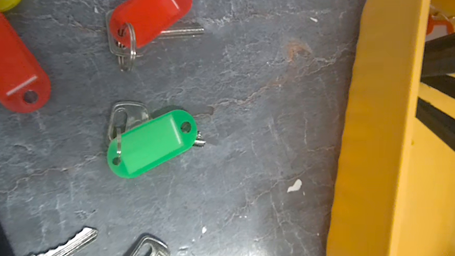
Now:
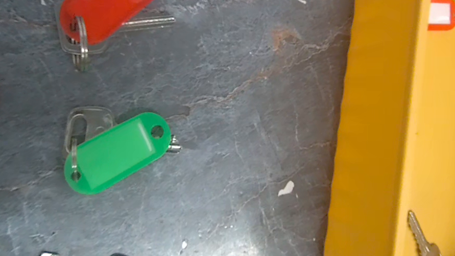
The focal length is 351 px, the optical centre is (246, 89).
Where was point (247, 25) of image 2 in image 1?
[265, 38]
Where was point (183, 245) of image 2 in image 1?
[203, 230]
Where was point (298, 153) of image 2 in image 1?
[306, 155]
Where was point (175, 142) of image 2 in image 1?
[200, 137]
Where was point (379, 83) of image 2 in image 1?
[380, 94]
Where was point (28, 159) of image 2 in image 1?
[76, 144]
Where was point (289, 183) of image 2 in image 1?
[298, 181]
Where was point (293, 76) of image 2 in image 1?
[304, 85]
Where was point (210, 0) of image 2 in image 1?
[234, 15]
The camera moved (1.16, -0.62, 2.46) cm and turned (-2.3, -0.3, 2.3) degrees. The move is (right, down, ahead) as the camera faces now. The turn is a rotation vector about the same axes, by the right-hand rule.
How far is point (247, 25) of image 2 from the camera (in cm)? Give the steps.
Match in image 1: (265, 38)
Lens distortion: small
Without the rotation = (265, 38) rotated by (2.3, 0.3, -2.3) degrees = (265, 23)
Parallax in x = 265 - 247 = 18 px
Pixels from centre = 265 - 246 = 19 px
Depth = (focal length * move right - pixels from centre * move ahead) / parallax = (351 * 1.16 - 19 * 2.46) / 18 = (407.16 - 46.74) / 18 = 360.42 / 18 = 20.0 cm
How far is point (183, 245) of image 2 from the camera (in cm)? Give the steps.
Match in image 1: (203, 230)
Lens distortion: small, but non-square pixels can throw off triangulation
Estimated depth ~ 17.9 cm
